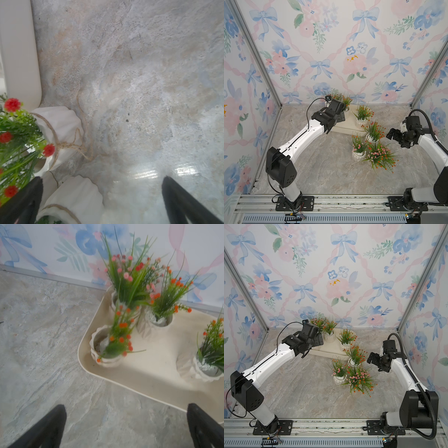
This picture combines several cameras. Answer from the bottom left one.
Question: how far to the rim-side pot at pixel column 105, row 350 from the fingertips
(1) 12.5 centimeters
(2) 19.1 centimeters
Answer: 2

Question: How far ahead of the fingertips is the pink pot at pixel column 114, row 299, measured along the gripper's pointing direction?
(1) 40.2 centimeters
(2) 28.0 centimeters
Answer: 2

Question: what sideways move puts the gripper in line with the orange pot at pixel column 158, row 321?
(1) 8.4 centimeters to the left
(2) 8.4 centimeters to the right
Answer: 2

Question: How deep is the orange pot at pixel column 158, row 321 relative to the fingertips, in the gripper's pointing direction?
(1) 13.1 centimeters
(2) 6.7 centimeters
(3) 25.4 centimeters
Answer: 3

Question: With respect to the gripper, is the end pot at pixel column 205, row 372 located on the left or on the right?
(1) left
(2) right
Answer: 2

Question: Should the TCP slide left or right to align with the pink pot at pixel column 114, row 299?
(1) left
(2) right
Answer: 1

